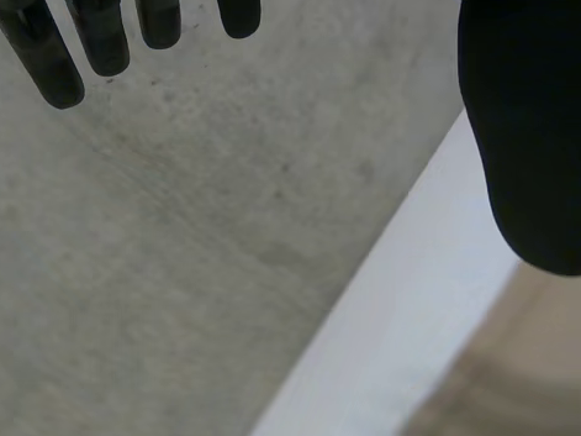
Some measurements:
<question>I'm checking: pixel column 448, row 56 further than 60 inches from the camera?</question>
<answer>No</answer>
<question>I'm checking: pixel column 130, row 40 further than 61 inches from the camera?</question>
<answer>No</answer>
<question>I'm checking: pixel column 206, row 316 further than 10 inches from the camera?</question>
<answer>Yes</answer>
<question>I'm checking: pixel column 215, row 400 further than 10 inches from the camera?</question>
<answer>Yes</answer>
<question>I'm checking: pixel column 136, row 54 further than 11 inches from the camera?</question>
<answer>Yes</answer>
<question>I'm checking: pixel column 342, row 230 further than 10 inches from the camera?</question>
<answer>Yes</answer>
